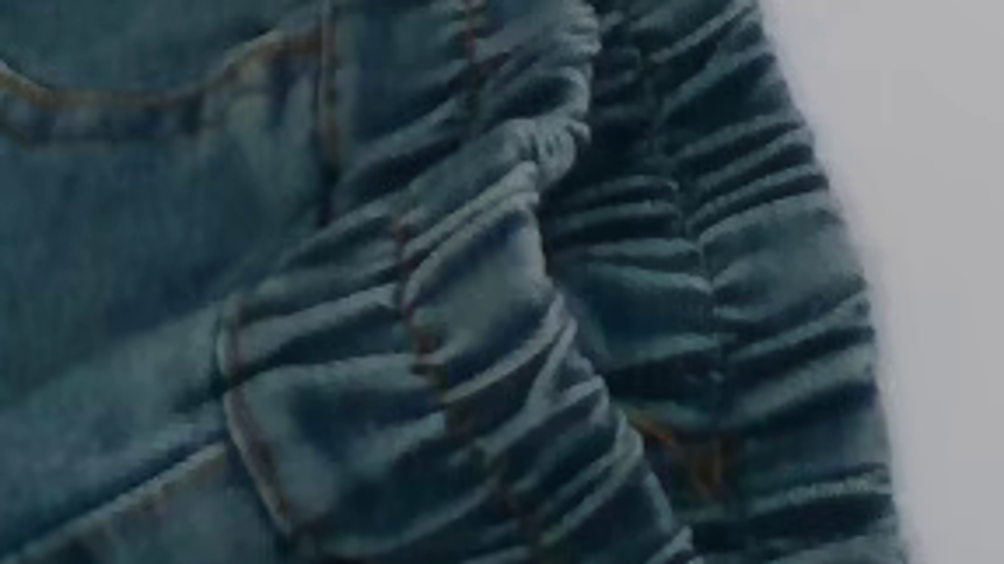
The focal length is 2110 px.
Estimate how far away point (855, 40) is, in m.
0.281
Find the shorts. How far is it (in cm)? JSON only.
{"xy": [61, 450], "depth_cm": 27.3}
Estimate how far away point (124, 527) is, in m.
0.265
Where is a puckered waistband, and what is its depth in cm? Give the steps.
Pixel: (550, 387)
Opposite edges: (265, 494), (870, 350)
Span in pixels = sqrt((870 - 265)^2 + (494 - 350)^2) = 622 px
True span: about 7.6 cm
Distance from the camera = focal length * true span / span in pixels = 2110 * 7.6 / 622 = 25.8 cm
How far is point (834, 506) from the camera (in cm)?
24.9
